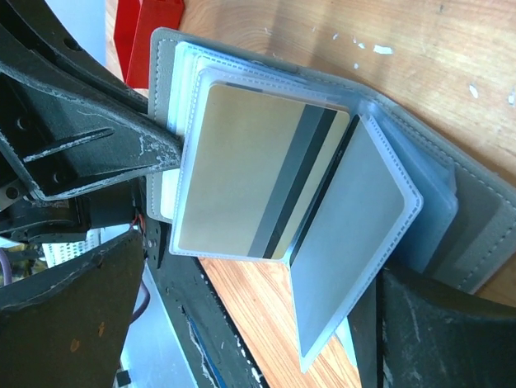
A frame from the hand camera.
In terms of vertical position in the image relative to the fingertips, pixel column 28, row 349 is further down.
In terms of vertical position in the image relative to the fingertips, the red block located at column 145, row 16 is further up.
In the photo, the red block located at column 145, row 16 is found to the left of the gripper.
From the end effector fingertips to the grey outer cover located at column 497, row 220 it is 9.1 cm.
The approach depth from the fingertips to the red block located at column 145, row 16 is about 19.5 cm.
